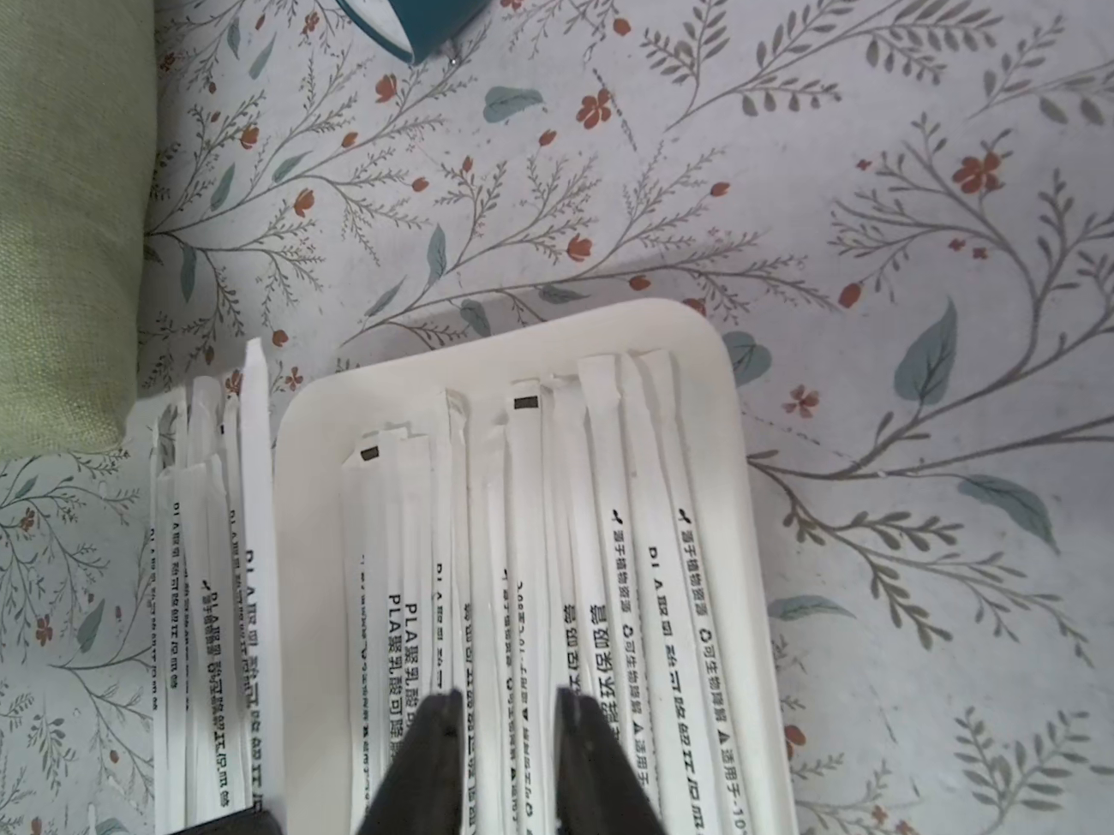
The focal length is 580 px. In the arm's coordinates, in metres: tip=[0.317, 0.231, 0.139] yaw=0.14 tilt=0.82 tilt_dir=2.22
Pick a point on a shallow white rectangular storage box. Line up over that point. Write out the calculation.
Shallow white rectangular storage box: pixel (368, 398)
Going straight down, the gripper lands at: (673, 636)
Offset right in the picture ≈ -0.119 m
Offset up in the picture ≈ 0.086 m
Picture right, in the arm's axes = (cos(yaw), sin(yaw)) = (cos(0.14), sin(0.14)) = (0.990, 0.140)
Picture up, in the arm's axes = (-sin(yaw), cos(yaw)) = (-0.140, 0.990)
Move = offset right × picture right + offset up × picture up = -0.119 × (0.990, 0.140) + 0.086 × (-0.140, 0.990) = (-0.130, 0.068) m
Goal = tip + move = (0.317, 0.231) + (-0.130, 0.068) = (0.187, 0.299) m
Length of the move = √((-0.130)² + 0.068²) = 0.147 m
Lined up before moving (within 0.02 m)? 0.147 ≥ 0.02, so no
